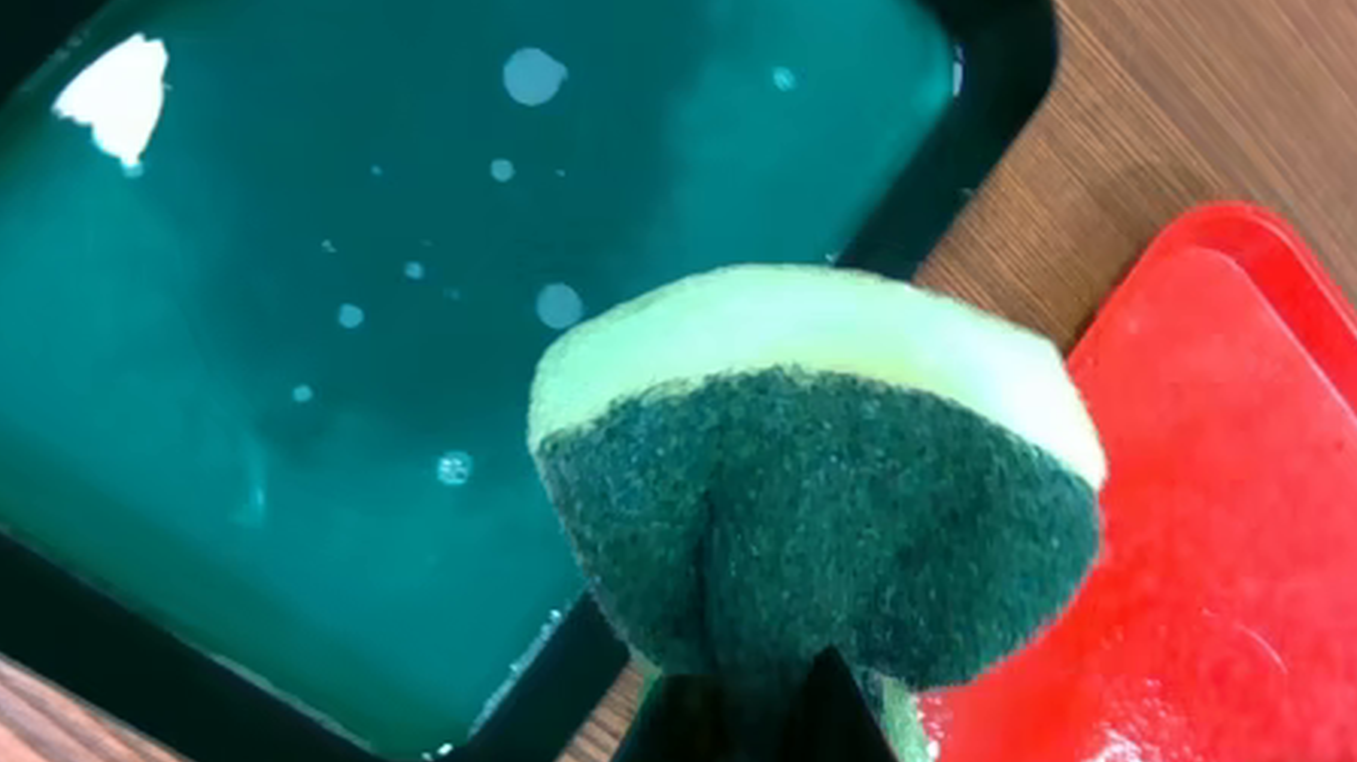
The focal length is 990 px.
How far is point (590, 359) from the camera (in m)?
0.079
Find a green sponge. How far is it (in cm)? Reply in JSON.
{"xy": [815, 447], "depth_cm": 7.8}
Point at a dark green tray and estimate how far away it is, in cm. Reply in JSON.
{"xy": [411, 71], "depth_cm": 23.9}
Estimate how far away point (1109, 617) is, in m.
0.330
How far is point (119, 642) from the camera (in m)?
0.214
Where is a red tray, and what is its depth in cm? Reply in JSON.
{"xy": [1322, 629], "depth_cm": 37.0}
